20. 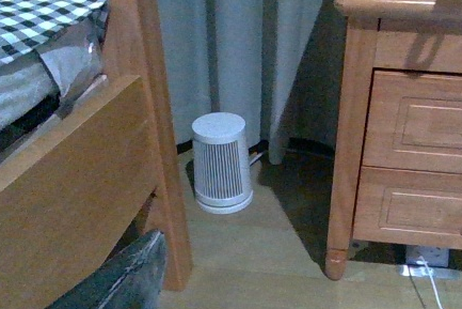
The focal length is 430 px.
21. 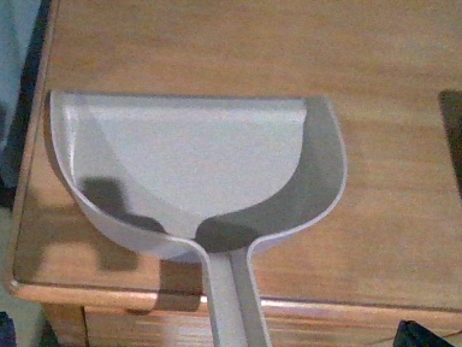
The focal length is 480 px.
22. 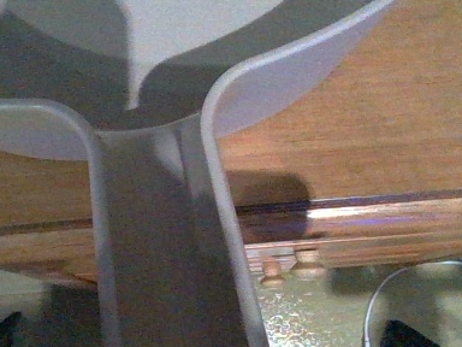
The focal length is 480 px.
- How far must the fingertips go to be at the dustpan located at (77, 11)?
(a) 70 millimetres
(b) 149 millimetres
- (b)
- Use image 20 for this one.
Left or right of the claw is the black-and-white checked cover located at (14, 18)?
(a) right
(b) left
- (b)
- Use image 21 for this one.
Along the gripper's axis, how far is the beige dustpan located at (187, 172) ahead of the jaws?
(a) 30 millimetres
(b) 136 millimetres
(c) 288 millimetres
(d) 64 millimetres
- (c)
